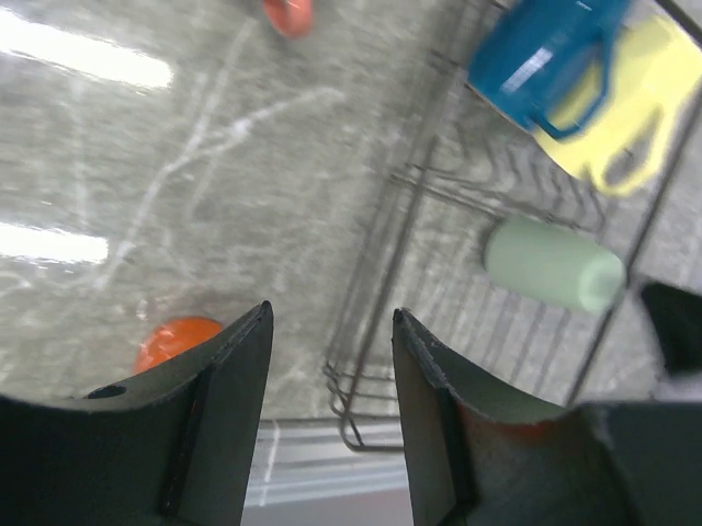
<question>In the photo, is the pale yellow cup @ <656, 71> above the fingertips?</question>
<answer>Yes.</answer>
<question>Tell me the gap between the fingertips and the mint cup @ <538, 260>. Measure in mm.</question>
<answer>298 mm.</answer>
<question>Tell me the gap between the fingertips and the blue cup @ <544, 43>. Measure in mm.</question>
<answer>259 mm.</answer>
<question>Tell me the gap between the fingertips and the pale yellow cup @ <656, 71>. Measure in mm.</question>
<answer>313 mm.</answer>
